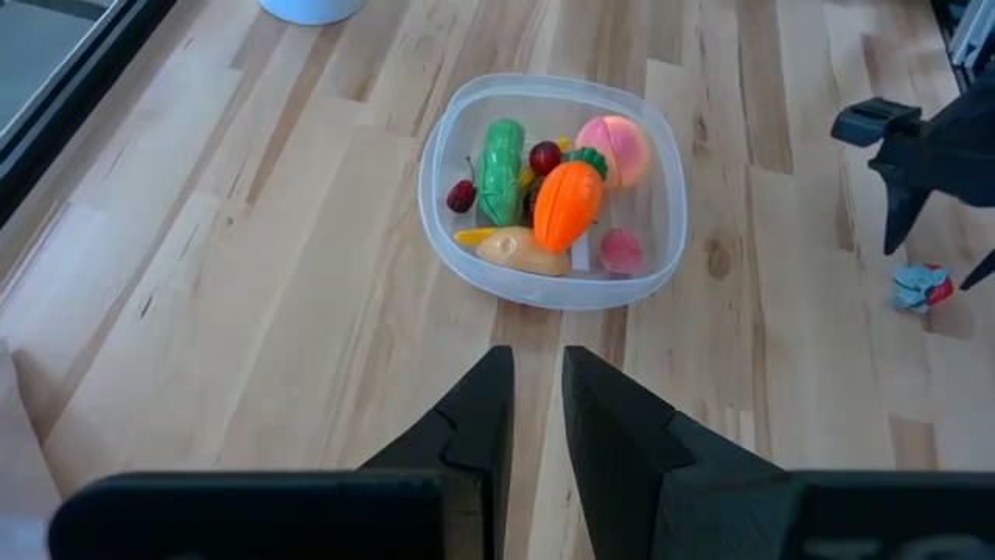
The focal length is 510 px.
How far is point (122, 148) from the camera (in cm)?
34.8
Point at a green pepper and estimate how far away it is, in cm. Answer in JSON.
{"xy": [506, 133], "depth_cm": 34.9}
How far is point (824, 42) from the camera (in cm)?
50.3
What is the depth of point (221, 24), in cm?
41.2
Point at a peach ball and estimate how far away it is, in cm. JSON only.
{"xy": [613, 134], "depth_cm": 34.3}
